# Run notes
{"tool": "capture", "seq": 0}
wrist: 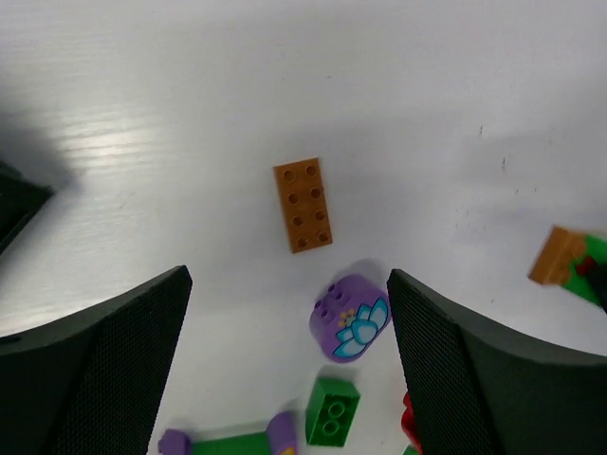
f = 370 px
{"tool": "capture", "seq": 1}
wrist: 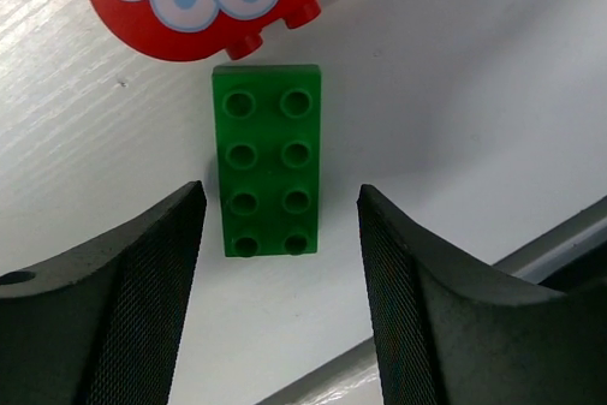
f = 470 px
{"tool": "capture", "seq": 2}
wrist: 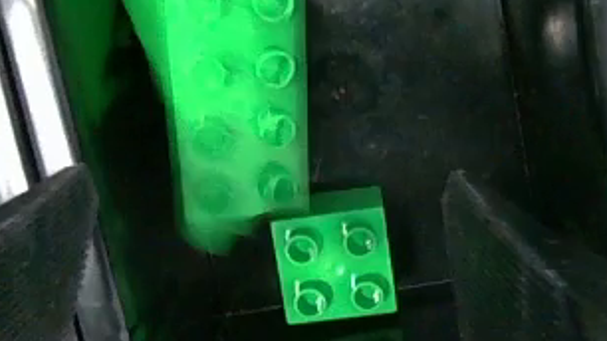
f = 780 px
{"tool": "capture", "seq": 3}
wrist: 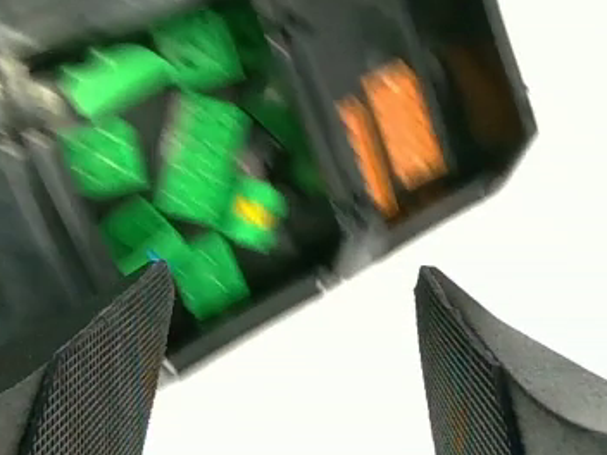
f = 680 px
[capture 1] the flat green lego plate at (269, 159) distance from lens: 142 mm
